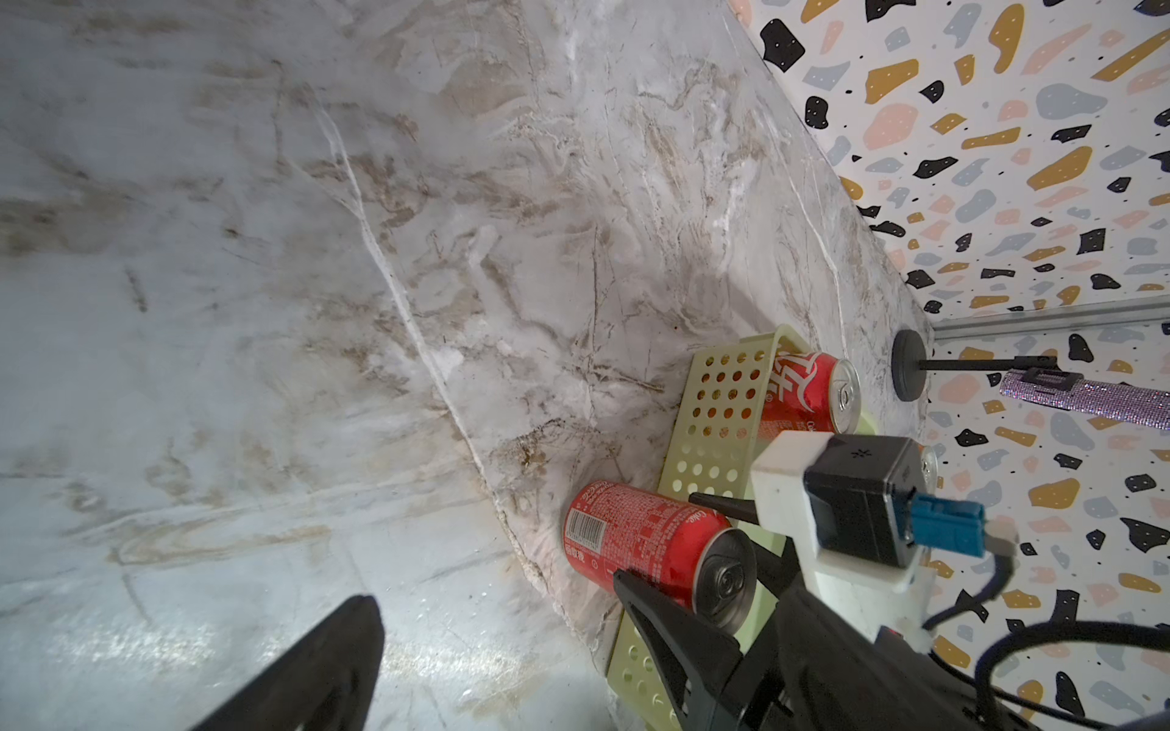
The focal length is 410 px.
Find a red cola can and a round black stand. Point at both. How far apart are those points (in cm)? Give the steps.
Red cola can: pixel (672, 541), depth ≈ 22.3 cm
Round black stand: pixel (908, 354), depth ≈ 65.5 cm
Offset in the image plane ≈ 49.1 cm
Depth offset = 65.5 − 22.3 = 43.2 cm
Total distance = √(offset in the image plane² + depth offset²) = √(49.1² + 43.2²) = 65.4 cm
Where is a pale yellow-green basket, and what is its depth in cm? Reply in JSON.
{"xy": [713, 452], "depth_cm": 31.3}
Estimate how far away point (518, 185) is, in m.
0.28
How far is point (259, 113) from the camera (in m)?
0.20
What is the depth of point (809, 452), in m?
0.17
